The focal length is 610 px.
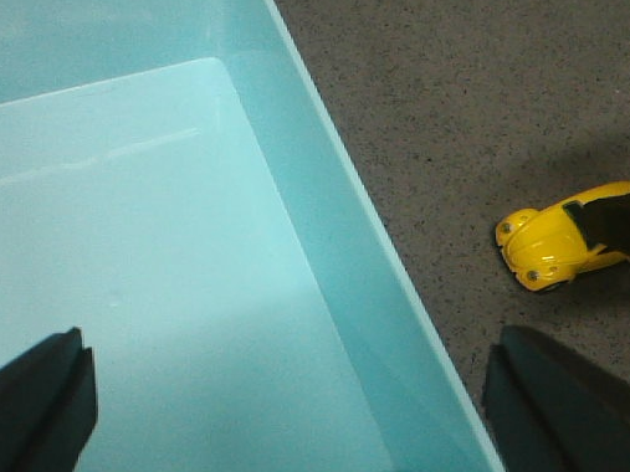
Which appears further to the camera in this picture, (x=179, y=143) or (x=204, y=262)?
(x=179, y=143)

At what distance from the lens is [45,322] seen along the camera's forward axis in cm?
31.9

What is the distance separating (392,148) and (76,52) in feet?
0.670

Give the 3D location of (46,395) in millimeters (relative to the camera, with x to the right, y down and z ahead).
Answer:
(-39, 23, 88)

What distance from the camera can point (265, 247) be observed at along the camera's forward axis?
1.158 ft

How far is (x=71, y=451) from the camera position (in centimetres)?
9.6

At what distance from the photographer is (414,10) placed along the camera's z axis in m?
0.454

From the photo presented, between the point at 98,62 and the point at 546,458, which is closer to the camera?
the point at 546,458

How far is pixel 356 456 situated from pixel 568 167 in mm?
232

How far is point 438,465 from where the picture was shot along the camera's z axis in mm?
257

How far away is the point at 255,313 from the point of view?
334 mm

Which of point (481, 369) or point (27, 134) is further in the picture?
point (27, 134)

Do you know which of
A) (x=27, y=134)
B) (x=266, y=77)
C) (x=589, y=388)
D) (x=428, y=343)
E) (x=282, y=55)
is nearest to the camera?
(x=589, y=388)

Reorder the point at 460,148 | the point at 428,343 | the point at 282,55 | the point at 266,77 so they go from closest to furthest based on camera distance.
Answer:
the point at 428,343, the point at 282,55, the point at 266,77, the point at 460,148

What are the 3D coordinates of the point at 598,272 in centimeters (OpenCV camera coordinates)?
(16.7, 2.2, 37.1)

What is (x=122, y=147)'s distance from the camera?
0.373 metres

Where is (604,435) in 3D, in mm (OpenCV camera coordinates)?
(35, 24, 77)

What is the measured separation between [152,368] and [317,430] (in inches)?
3.57

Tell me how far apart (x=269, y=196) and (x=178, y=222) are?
56 millimetres

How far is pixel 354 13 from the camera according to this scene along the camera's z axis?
0.447 metres

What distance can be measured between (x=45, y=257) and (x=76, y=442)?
0.862ft

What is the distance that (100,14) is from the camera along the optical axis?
348mm

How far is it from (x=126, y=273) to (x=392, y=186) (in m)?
0.168
